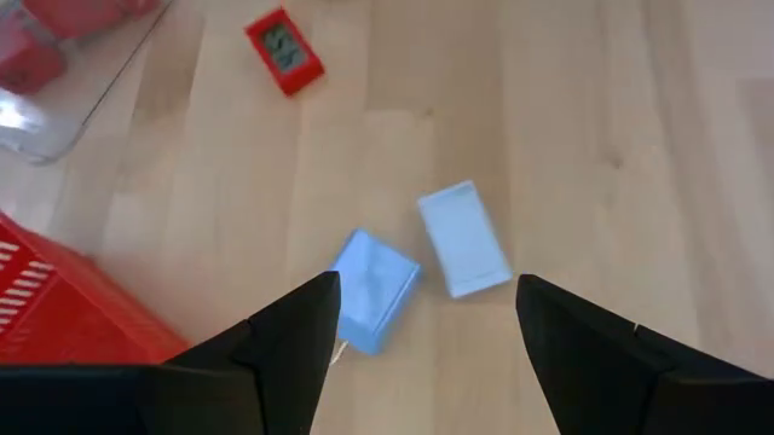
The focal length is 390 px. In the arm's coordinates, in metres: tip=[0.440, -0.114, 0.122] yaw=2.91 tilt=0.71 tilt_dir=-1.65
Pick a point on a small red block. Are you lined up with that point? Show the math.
Small red block: pixel (284, 48)
Going straight down, the gripper lands at: (437, 327)
Gap right in the image ≈ -0.102 m
Gap up in the image ≈ 0.197 m
Image right, in the arm's axes = (cos(yaw), sin(yaw)) = (cos(2.91), sin(2.91)) = (-0.973, 0.230)
Image up, in the arm's axes = (-sin(yaw), cos(yaw)) = (-0.230, -0.973)
Move = gap right * image right + gap up * image up = -0.102 * (-0.973, 0.230) + 0.197 * (-0.230, -0.973) = (0.054, -0.215) m
New position = tip + move = (0.440, -0.114) + (0.054, -0.215) = (0.494, -0.329) m
Distance to move = sqrt(0.054^2 + (-0.215)^2) = 0.222 m
Lined up (within 0.02 m)? 0.222 >= 0.02, so no
